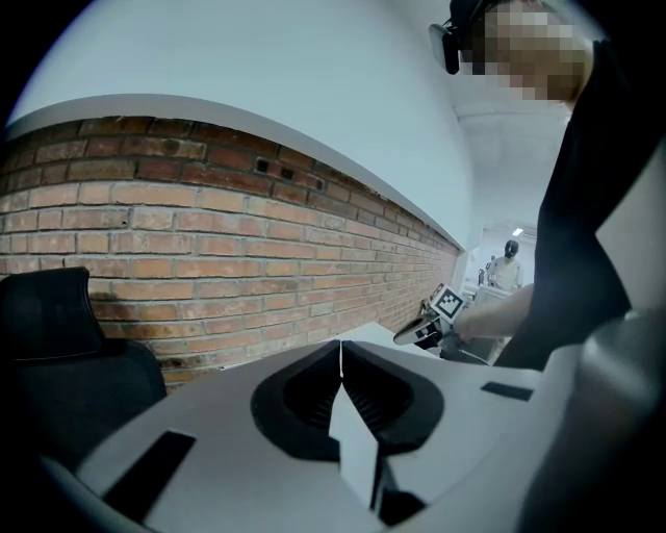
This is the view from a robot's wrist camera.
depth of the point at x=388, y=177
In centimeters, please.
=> 50.3 cm, roughly.
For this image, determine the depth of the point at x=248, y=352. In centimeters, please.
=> Close to 45.8 cm.
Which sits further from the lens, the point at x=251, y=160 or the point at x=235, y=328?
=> That's the point at x=235, y=328.
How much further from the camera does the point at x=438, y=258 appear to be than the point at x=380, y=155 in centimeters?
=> Just about 114.1 cm.
